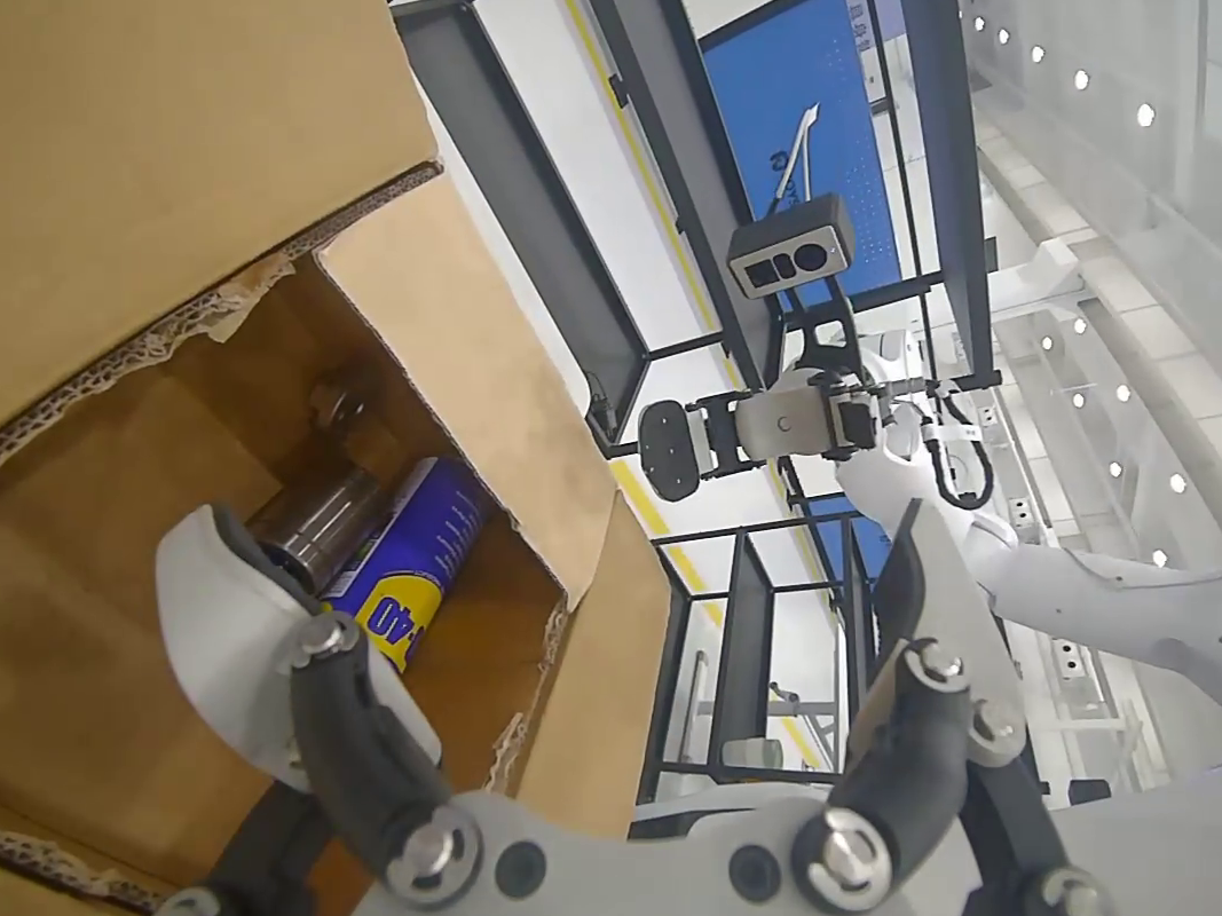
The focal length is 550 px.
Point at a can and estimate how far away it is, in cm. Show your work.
Pixel: (394, 585)
Opposite edges: (377, 530), (451, 584)
Apparent span = √((451 - 377)² + (584 - 530)²) = 92 px
Real span ≈ 5.5 cm
Depth = focal length × real span / apparent span = 550 × 5.5 / 92 = 32.9 cm
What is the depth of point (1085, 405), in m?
5.319
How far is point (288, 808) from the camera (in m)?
0.084
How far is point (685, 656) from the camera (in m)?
2.159
